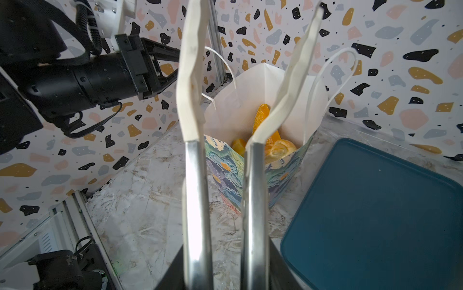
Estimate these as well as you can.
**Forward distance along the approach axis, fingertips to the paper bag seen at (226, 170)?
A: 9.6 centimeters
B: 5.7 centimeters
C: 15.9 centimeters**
C

